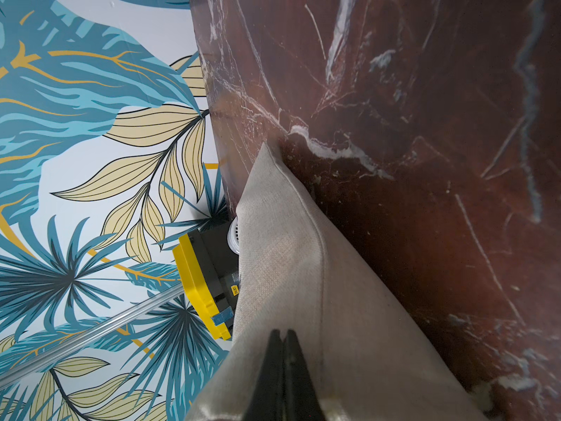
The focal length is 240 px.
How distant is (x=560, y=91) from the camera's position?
72mm

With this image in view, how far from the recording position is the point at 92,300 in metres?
0.768

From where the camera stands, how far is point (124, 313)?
898 mm

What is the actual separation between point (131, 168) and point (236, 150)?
10.83 inches

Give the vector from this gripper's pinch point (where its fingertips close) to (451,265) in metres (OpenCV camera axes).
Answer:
(0.091, -0.022, 0.031)

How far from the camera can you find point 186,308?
0.944 meters

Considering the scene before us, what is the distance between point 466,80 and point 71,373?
1196 millimetres

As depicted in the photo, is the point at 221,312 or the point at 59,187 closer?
the point at 59,187

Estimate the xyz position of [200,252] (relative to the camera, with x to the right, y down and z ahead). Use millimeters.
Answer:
(-199, 98, 592)

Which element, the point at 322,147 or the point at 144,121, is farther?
the point at 144,121

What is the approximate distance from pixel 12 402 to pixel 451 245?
1.255 m

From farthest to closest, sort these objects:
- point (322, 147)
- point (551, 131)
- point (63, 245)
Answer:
point (63, 245), point (322, 147), point (551, 131)

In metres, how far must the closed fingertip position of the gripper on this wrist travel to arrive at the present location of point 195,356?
0.929

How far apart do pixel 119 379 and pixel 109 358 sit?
0.079m

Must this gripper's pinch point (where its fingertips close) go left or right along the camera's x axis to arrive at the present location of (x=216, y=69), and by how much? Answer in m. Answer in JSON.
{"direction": "left", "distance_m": 0.096}

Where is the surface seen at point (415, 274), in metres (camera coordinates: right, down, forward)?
(0.087, 0.038, 0.152)

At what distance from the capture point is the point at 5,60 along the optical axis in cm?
32.3

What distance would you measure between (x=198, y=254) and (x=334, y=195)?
0.475 meters

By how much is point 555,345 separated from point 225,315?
0.668 m

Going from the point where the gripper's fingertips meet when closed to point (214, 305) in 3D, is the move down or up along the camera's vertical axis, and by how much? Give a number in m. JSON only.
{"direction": "down", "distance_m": 0.177}

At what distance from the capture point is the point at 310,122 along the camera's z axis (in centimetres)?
19.1

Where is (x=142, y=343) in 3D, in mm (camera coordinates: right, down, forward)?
(-503, 452, 869)

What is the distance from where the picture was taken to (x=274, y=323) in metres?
0.104

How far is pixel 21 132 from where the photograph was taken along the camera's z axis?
387 millimetres

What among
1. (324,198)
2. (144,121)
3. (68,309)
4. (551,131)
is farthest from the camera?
(68,309)

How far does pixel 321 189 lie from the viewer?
21.4 centimetres
